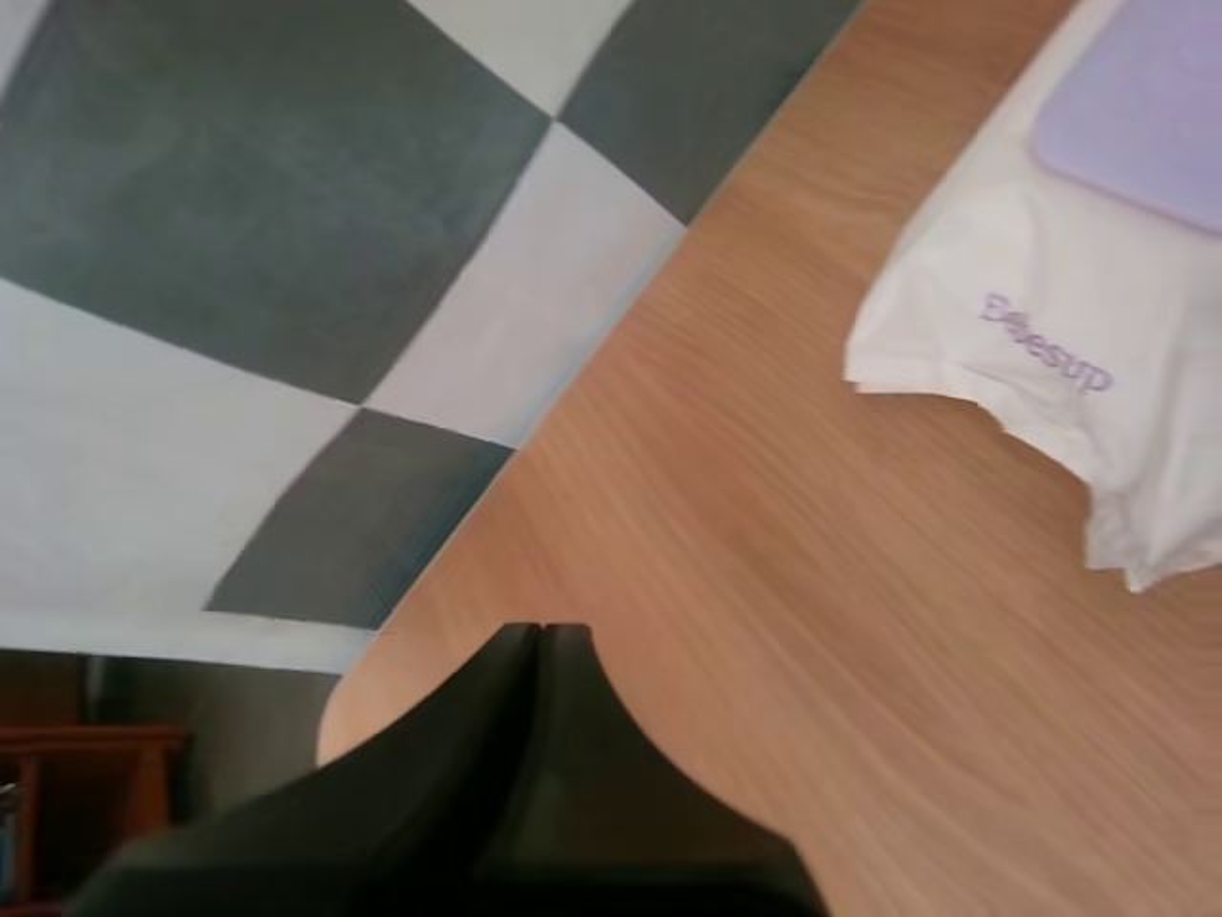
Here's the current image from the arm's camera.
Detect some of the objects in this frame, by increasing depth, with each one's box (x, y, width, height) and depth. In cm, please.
- white wipes packet: [846, 0, 376, 590]; 17.7 cm
- checkered cloth: [0, 0, 853, 667]; 29.4 cm
- red wooden shelf: [0, 726, 185, 191]; 204.4 cm

